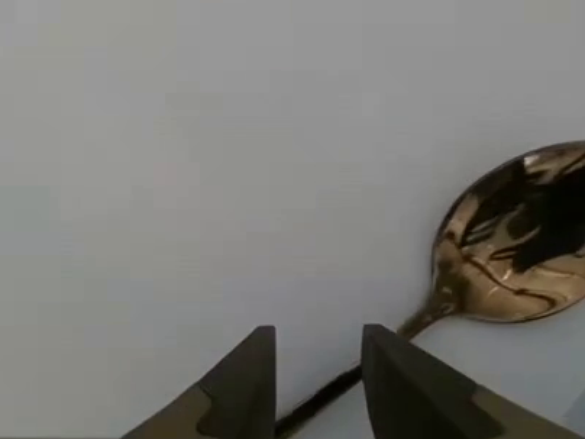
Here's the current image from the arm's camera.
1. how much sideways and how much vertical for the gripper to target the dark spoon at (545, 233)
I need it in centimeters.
To center the dark spoon at (545, 233) on the tool axis, the gripper moves 6.0 centimeters to the right and 2.0 centimeters up.
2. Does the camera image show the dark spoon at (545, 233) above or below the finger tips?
In the camera image, the dark spoon at (545, 233) is above the finger tips.
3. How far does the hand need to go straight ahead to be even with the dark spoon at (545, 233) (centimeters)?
Along the tool axis, the dark spoon at (545, 233) sits beyond the tool tip by 2.0 centimeters.
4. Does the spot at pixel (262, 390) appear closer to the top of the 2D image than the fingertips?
No.
